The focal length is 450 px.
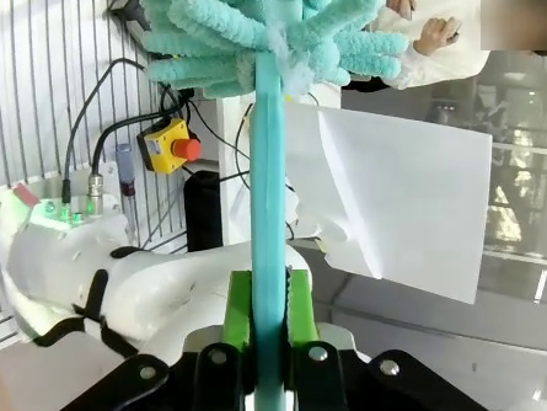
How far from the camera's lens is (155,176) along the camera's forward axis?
794 millimetres

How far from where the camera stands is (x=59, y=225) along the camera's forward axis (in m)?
0.546

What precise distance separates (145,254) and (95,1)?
0.418 meters

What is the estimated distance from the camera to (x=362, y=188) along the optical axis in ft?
2.413

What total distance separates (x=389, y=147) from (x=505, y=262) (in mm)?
2226

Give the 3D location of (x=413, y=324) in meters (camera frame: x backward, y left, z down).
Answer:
(-2.746, -0.917, 0.771)

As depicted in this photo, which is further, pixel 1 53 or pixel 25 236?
pixel 25 236

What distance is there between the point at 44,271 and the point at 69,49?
1.080 feet

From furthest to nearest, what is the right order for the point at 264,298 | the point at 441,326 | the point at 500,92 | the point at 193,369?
the point at 441,326, the point at 500,92, the point at 264,298, the point at 193,369

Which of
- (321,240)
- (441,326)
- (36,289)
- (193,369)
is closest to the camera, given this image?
(193,369)

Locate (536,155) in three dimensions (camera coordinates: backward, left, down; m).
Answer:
(-2.199, -1.483, -0.253)

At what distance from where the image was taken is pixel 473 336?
2562 mm

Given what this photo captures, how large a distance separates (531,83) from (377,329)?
180.4 centimetres

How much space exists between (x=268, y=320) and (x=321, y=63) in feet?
0.245

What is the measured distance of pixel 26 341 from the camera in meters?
0.588

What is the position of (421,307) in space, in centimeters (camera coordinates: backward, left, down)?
(-271.5, -94.9, 65.1)

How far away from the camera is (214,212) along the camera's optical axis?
90.9cm

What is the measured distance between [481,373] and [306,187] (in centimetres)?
248.3

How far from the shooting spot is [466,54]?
48.91 inches

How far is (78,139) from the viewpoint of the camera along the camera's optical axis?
632mm

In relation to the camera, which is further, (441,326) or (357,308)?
(357,308)

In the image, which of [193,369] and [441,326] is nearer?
[193,369]

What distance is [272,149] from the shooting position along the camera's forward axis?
120mm
